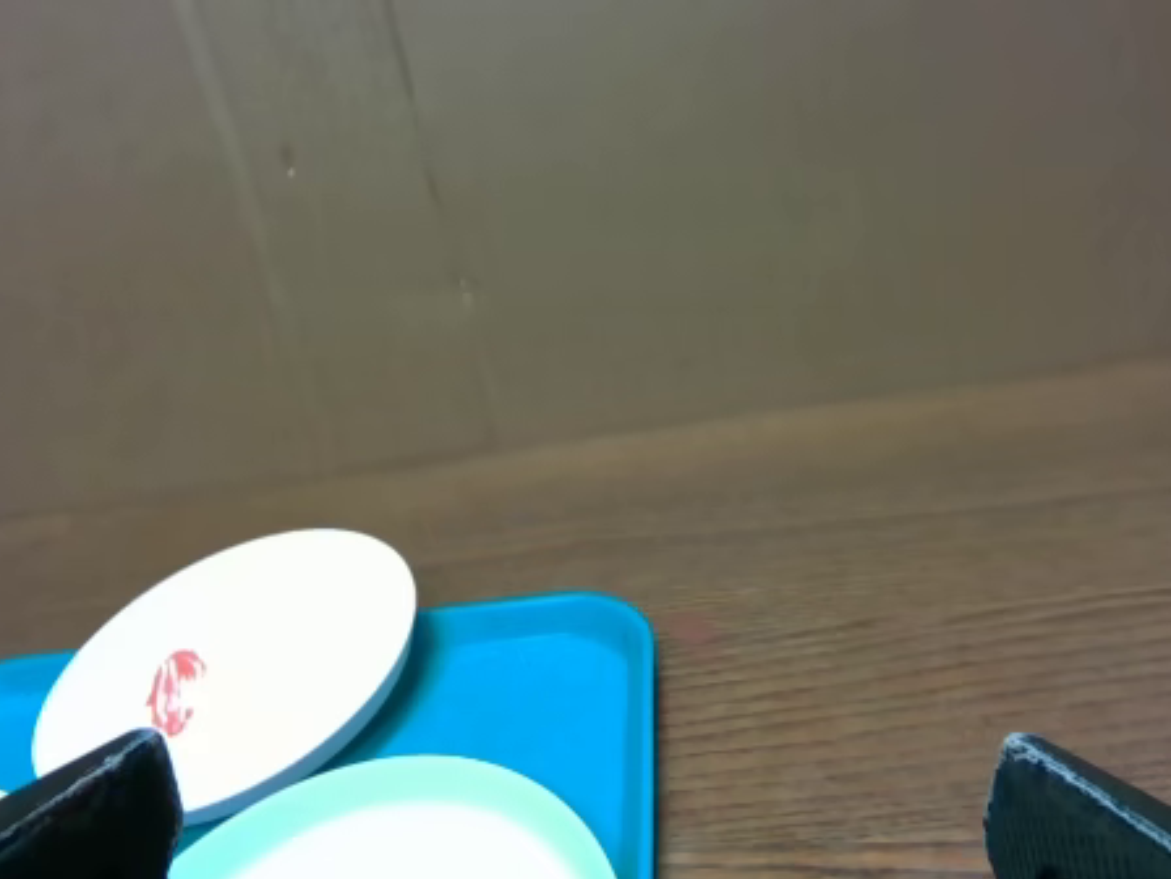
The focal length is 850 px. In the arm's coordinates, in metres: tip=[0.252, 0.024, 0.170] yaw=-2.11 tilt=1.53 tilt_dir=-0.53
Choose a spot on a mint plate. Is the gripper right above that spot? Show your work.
Mint plate: at (416, 851)
Going straight down, the gripper lands: below the picture
Gap right in the picture ~ -0.097 m
Gap up in the picture ~ 0.147 m
Picture right, in the arm's axes = (cos(yaw), sin(yaw)) = (cos(-2.11), sin(-2.11)) = (-0.513, -0.858)
Picture up, in the arm's axes = (-sin(yaw), cos(yaw)) = (0.858, -0.513)
Move = gap right * picture right + gap up * picture up = -0.097 * (-0.513, -0.858) + 0.147 * (0.858, -0.513) = (0.176, 0.008) m
Goal = tip + move = (0.252, 0.024) + (0.176, 0.008) = (0.428, 0.032) m
Distance to move = sqrt(0.176**2 + 0.008**2) = 0.176 m
Lined up (within 0.02 m)? 0.176 >= 0.02, so no
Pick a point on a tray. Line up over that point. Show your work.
Tray: at (565, 657)
Going straight down, the gripper lands: below the picture
Gap right in the picture ~ -0.044 m
Gap up in the picture ~ 0.251 m
Picture right, in the arm's axes = (cos(yaw), sin(yaw)) = (cos(-2.11), sin(-2.11)) = (-0.513, -0.858)
Picture up, in the arm's axes = (-sin(yaw), cos(yaw)) = (0.858, -0.513)
Move = gap right * picture right + gap up * picture up = -0.044 * (-0.513, -0.858) + 0.251 * (0.858, -0.513) = (0.238, -0.091) m
Goal = tip + move = (0.252, 0.024) + (0.238, -0.091) = (0.490, -0.067) m
Distance to move = sqrt(0.238**2 + (-0.091)**2) = 0.255 m
Lined up before moving (within 0.02 m)? 0.255 >= 0.02, so no
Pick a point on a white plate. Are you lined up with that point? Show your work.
White plate: at (233, 665)
Going straight down, the gripper lands: below the picture
Gap right in the picture ~ -0.218 m
Gap up in the picture ~ 0.274 m
Picture right, in the arm's axes = (cos(yaw), sin(yaw)) = (cos(-2.11), sin(-2.11)) = (-0.513, -0.858)
Picture up, in the arm's axes = (-sin(yaw), cos(yaw)) = (0.858, -0.513)
Move = gap right * picture right + gap up * picture up = -0.218 * (-0.513, -0.858) + 0.274 * (0.858, -0.513) = (0.347, 0.046) m
Goal = tip + move = (0.252, 0.024) + (0.347, 0.046) = (0.599, 0.070) m
Distance to move = sqrt(0.347**2 + 0.046**2) = 0.350 m
Lined up (within 0.02 m)? 0.350 >= 0.02, so no
